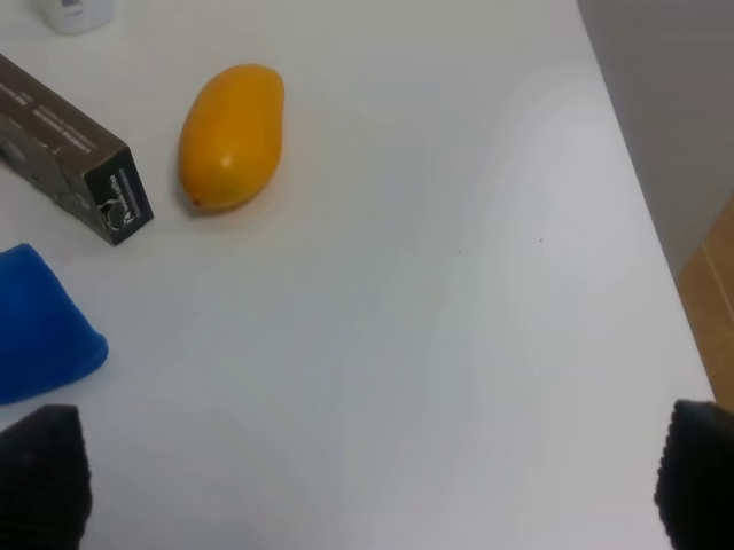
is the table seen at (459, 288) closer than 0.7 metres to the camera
Yep.
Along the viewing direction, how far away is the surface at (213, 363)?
Approximately 407 millimetres.
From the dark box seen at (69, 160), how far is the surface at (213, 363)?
Approximately 145 millimetres.
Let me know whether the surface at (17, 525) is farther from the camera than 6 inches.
Nope.
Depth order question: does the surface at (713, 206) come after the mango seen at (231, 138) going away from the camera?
Yep.
